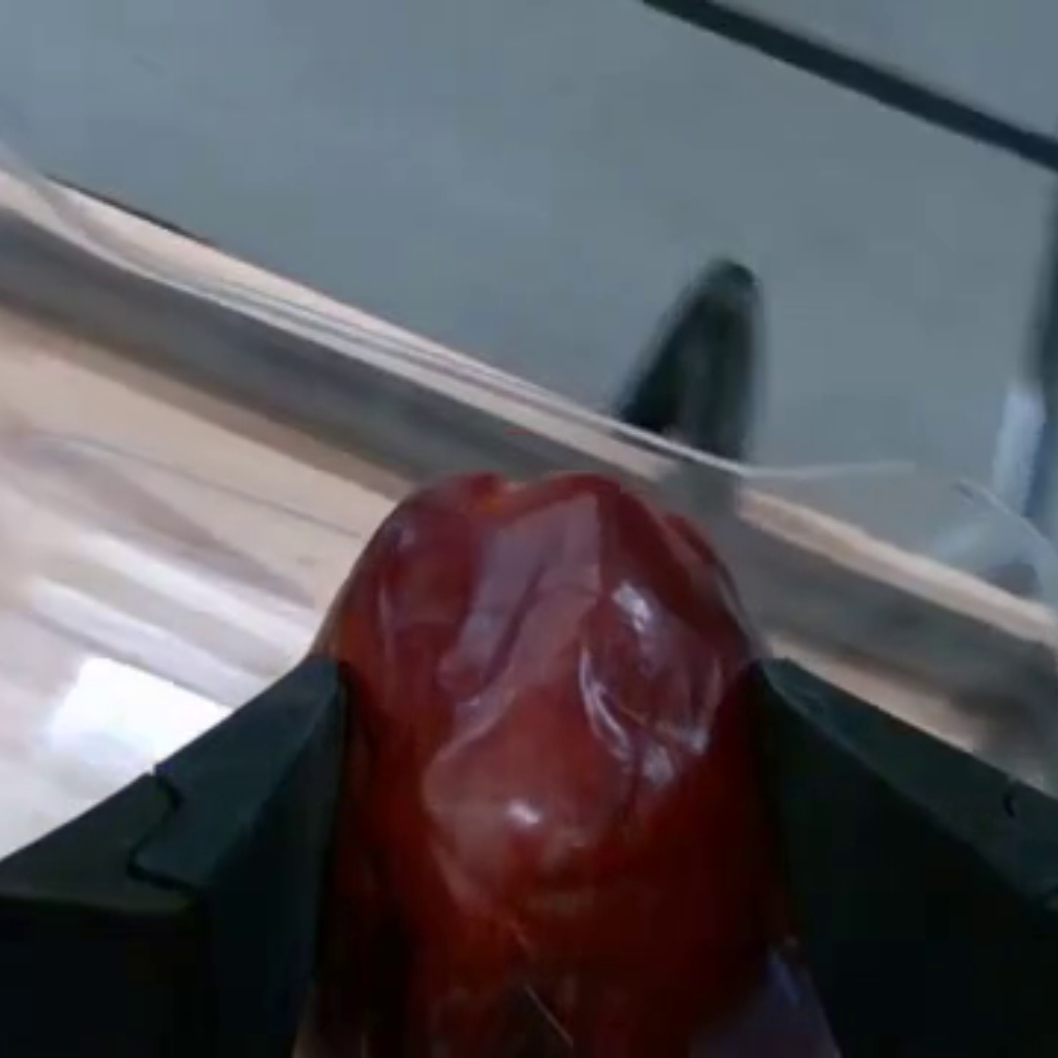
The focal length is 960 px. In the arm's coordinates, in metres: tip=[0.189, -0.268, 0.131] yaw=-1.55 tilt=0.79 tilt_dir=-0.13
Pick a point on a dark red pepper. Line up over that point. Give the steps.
Dark red pepper: at (556, 909)
Spot straight below the gripper: (549, 697)
Gap right in the picture ≈ -0.005 m
Gap up in the picture ≈ -0.024 m
Picture right, in the arm's axes = (cos(yaw), sin(yaw)) = (cos(-1.55), sin(-1.55)) = (0.021, -1.000)
Picture up, in the arm's axes = (-sin(yaw), cos(yaw)) = (1.000, 0.021)
Move = gap right · picture right + gap up · picture up = -0.005 · (0.021, -1.000) + (-0.024) · (1.000, 0.021) = (-0.024, 0.004) m
Target = tip + move = (0.189, -0.268) + (-0.024, 0.004) = (0.165, -0.264) m
Distance to move = √((-0.024)² + 0.004²) = 0.024 m
Already lined up (within 0.02 m)? 0.024 ≥ 0.02, so no
